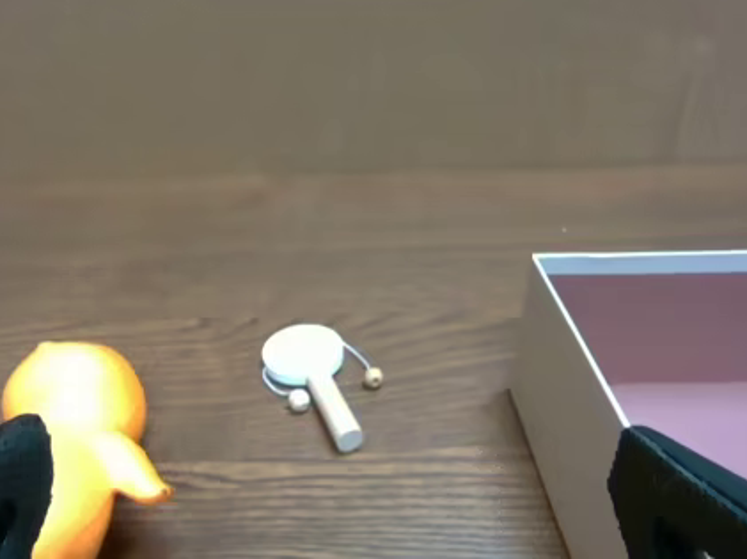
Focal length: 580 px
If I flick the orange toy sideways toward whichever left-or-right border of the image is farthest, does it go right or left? right
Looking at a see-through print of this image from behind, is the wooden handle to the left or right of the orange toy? left
